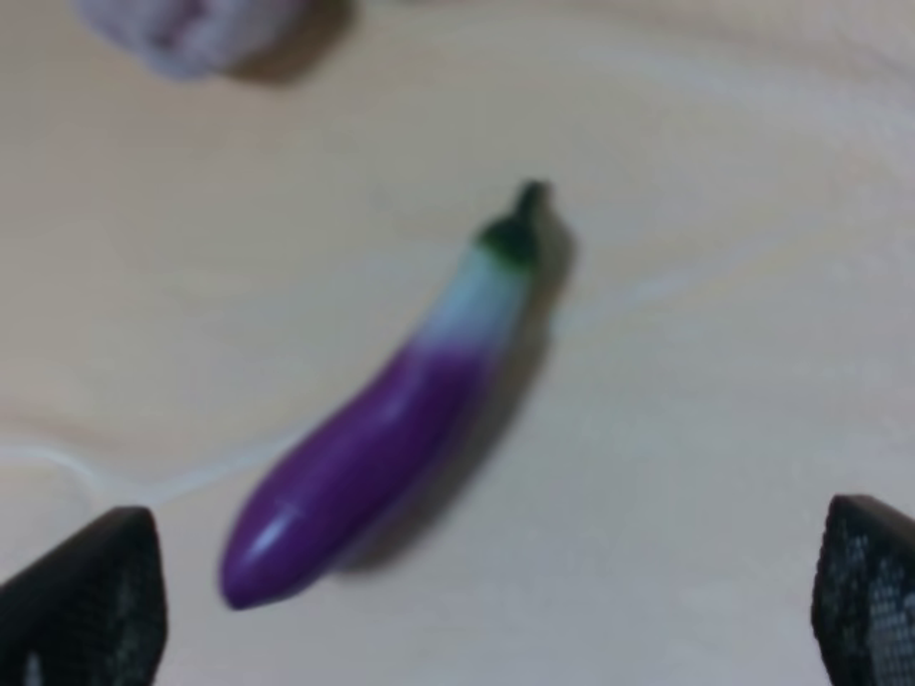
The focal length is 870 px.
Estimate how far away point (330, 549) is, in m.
0.33
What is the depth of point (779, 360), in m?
0.33
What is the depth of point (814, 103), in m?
0.34
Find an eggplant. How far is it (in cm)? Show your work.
Pixel: (366, 458)
Edge pixels: (233, 607), (541, 257)
Size in the image = √((541 − 233)² + (607 − 257)²) = 466 px
Actual size ≈ 18.2 cm
Depth = focal length × actual size ÷ size in the image = 870 × 18.2 ÷ 466 = 34.0 cm
